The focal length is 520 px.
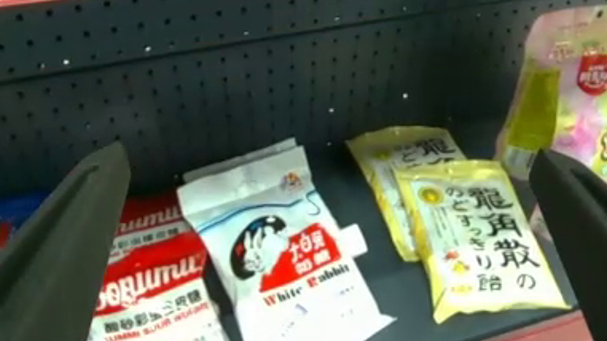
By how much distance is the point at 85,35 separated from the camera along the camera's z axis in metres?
0.48

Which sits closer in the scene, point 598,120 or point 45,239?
point 45,239

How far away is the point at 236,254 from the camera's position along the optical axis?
1.608 feet

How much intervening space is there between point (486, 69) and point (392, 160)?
0.582 feet

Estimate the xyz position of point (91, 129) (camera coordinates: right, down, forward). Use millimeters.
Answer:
(-224, -42, 545)

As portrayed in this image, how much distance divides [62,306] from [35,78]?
472 mm

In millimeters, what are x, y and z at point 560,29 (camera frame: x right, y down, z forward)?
(252, -138, 520)

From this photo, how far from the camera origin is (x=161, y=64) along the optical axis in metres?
0.53

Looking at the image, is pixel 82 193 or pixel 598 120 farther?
pixel 598 120

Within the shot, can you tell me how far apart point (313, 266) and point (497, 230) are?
0.671 feet

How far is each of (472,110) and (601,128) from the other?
230mm

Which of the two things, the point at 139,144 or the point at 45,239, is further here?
the point at 139,144

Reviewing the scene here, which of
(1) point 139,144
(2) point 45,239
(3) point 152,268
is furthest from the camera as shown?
(1) point 139,144

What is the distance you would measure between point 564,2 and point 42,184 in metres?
0.65

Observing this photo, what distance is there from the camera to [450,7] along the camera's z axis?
0.59m

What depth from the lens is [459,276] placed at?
19.93 inches

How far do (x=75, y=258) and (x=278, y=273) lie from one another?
40.1cm

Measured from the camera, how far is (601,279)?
0.330 ft

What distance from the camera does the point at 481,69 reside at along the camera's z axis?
26.29 inches

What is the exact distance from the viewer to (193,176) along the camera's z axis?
1.957ft

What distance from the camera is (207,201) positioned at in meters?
0.52

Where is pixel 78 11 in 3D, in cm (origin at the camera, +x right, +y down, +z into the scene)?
(-20.3, -14.3, 46.9)

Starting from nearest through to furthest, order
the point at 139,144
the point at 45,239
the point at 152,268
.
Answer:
the point at 45,239, the point at 152,268, the point at 139,144
